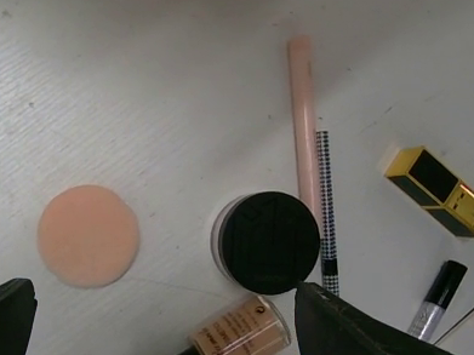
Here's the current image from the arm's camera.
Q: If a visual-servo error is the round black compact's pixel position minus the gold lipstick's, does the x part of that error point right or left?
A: Left.
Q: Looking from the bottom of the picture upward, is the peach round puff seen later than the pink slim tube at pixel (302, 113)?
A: No.
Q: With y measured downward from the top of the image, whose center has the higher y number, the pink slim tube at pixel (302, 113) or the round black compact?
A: The round black compact.
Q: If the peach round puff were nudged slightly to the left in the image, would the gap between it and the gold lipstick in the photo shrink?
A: No.
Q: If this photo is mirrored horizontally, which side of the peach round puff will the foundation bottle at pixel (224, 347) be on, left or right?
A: Left.
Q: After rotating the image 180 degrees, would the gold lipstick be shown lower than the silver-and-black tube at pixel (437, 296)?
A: Yes.
